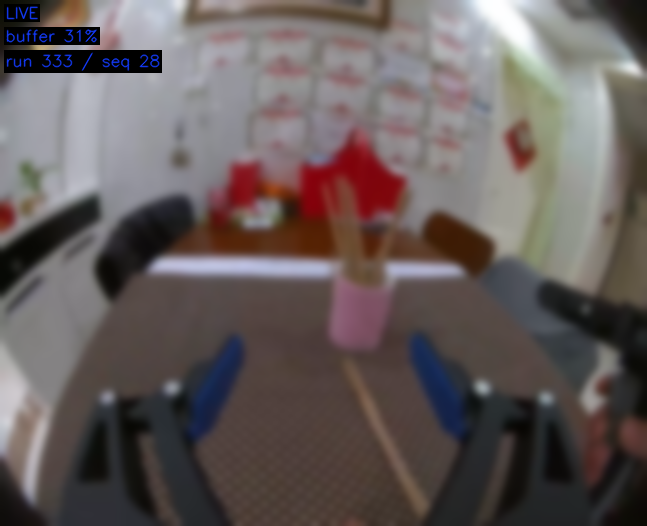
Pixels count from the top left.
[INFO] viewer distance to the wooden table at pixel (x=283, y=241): 69.6cm
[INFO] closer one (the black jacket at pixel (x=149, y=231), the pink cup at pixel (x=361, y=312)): The pink cup
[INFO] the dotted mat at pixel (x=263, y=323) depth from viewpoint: 38.3cm
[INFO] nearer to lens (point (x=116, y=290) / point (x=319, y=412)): Point (x=319, y=412)
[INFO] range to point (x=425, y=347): 10.0cm
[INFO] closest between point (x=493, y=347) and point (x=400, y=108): Point (x=493, y=347)
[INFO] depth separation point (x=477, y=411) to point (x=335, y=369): 25.7cm
